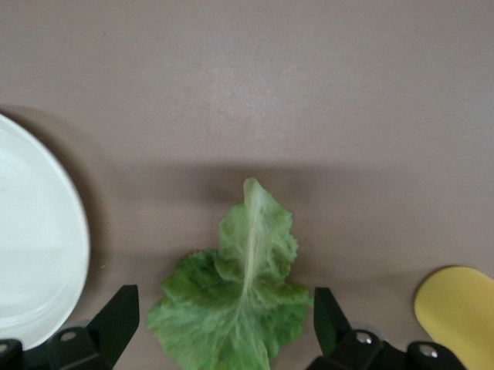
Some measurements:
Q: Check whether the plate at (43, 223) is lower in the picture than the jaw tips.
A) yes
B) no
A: B) no
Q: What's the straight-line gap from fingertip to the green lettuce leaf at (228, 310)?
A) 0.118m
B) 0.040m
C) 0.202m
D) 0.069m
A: D) 0.069m
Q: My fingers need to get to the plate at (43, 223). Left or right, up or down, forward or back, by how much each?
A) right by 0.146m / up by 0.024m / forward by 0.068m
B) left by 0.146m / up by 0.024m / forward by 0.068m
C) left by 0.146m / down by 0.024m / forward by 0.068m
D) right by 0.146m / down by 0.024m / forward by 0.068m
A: B) left by 0.146m / up by 0.024m / forward by 0.068m
